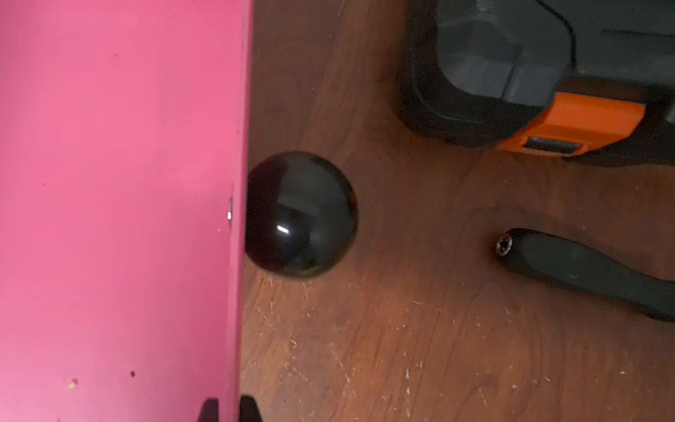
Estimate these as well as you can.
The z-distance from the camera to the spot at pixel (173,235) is 12 centimeters.
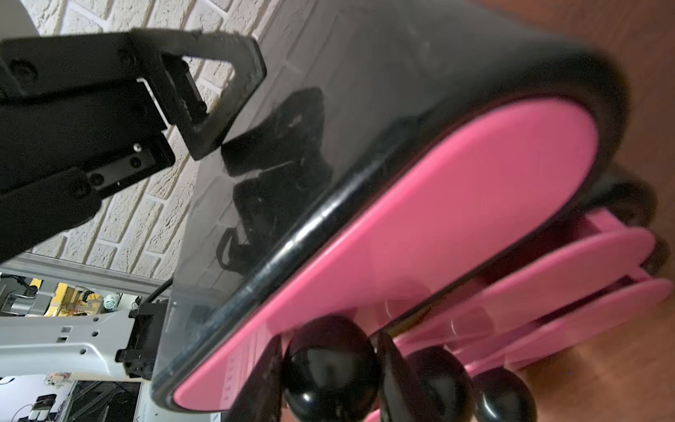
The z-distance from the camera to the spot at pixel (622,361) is 14 centimeters.
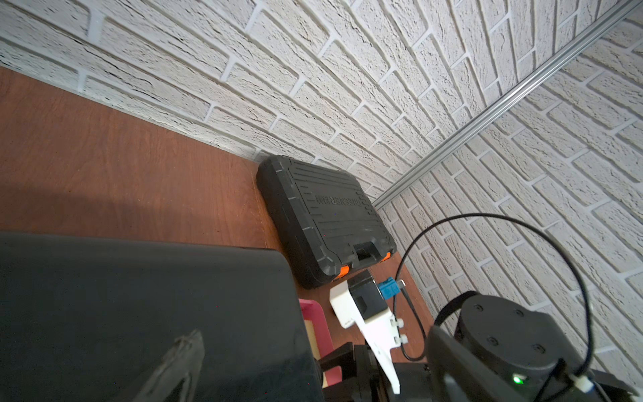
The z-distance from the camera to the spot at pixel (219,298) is 14 centimeters.
